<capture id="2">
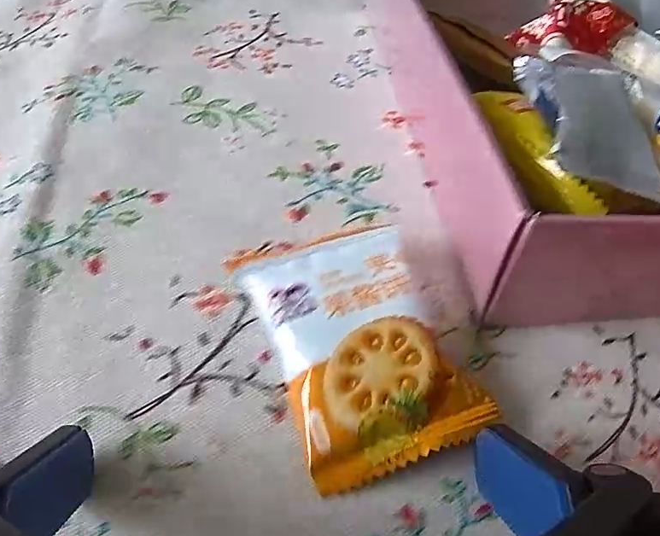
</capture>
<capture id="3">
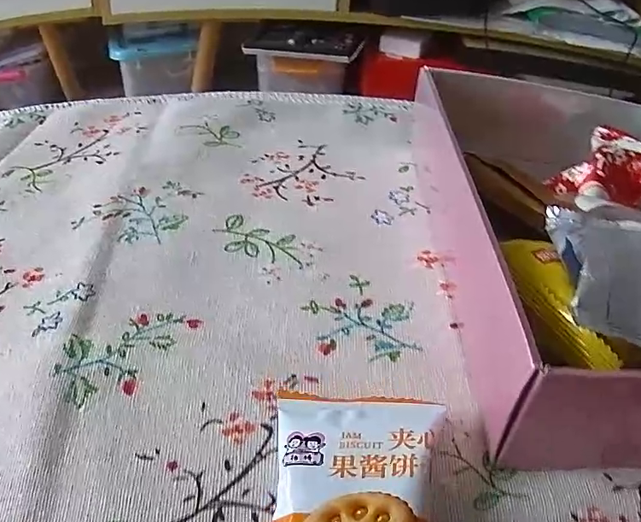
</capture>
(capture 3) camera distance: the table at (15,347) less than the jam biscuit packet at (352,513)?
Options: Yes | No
No
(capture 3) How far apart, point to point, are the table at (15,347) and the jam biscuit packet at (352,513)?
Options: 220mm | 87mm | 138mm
138mm
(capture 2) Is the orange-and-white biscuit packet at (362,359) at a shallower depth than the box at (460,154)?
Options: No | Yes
Yes
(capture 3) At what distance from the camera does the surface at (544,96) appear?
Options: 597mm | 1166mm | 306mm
306mm
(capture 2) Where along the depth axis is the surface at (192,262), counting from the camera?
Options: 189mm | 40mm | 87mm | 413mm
189mm
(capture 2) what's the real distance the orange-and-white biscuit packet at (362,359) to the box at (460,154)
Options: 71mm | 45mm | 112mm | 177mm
71mm
